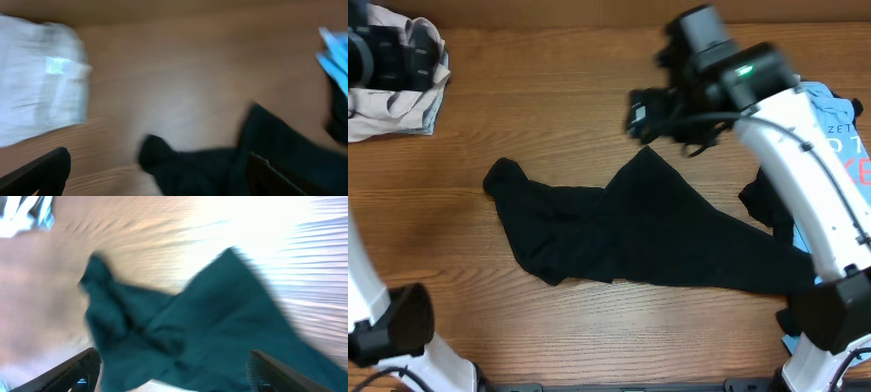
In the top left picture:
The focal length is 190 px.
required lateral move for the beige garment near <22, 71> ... left
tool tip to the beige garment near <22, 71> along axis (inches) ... 12
